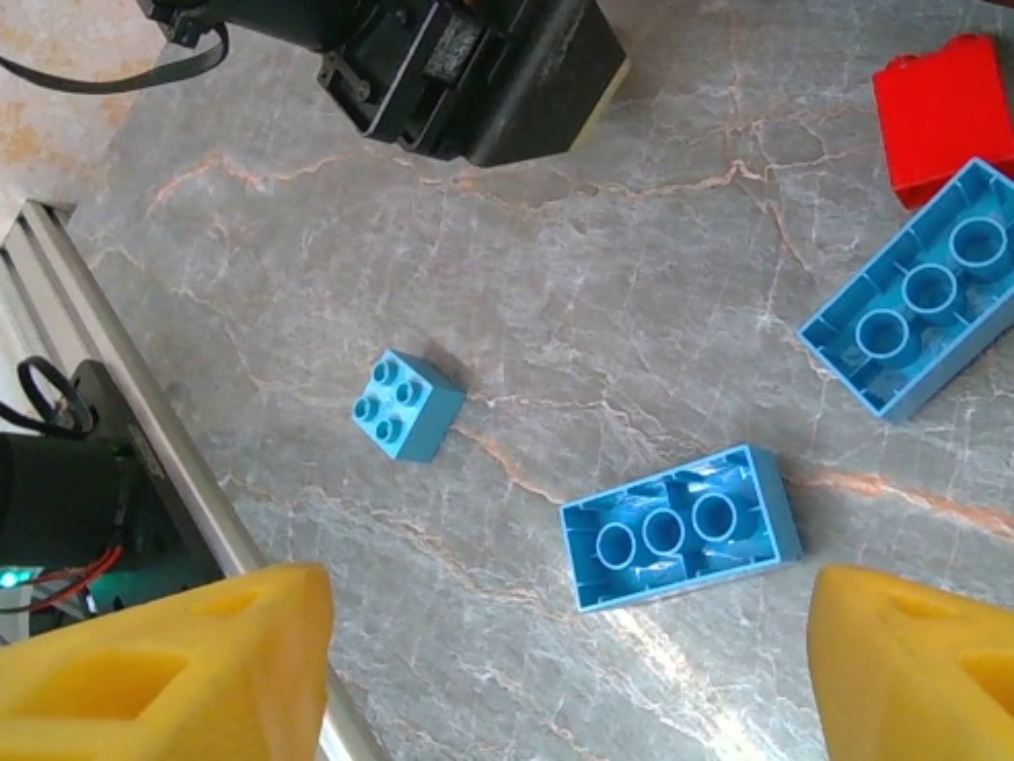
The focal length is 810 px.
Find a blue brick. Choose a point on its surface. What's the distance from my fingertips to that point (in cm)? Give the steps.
Where the fingertips would meet: at (573, 604), depth ≈ 9.3 cm
Blue brick: at (683, 525), depth ≈ 22.3 cm
Forward = object depth − fingertip depth = 22.3 − 9.3 = 13.0 cm
Right of the fingertips ≈ 3.1 cm
Down from the fingertips ≈ 2.7 cm
Total distance = √(forward² + right² + down²) = √(13.0² + 3.1² + 2.7²) = 13.6 cm
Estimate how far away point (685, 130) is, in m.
0.28
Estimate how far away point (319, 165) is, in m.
0.40
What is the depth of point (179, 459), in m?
0.40
